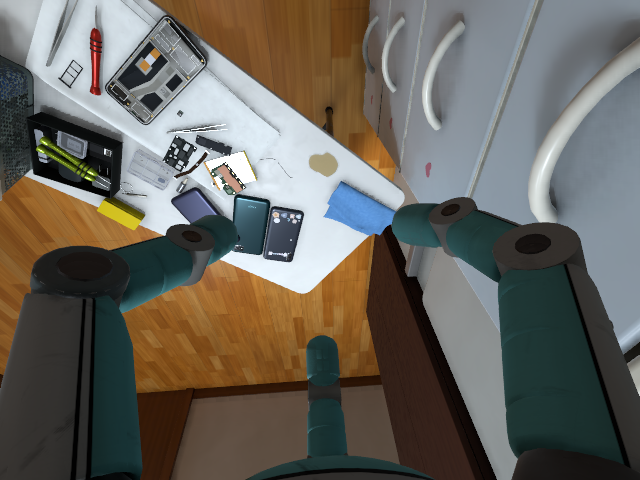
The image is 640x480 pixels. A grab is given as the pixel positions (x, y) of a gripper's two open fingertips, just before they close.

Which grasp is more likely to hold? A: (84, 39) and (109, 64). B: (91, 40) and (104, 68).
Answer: A

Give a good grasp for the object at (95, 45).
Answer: [[85, 48], [111, 60]]

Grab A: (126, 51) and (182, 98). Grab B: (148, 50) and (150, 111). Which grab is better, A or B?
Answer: A

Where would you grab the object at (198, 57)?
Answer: [[126, 50], [183, 97]]

